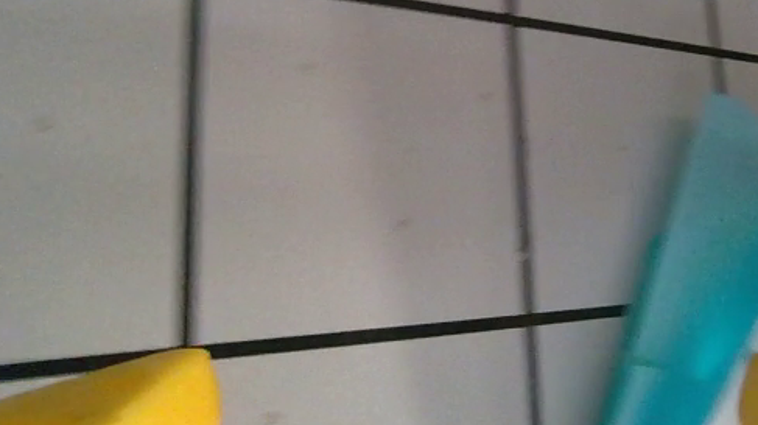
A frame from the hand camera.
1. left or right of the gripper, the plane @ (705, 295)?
Right.
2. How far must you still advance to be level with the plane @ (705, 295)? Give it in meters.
About 0.115 metres.
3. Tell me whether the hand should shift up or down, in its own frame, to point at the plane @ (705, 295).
Down.
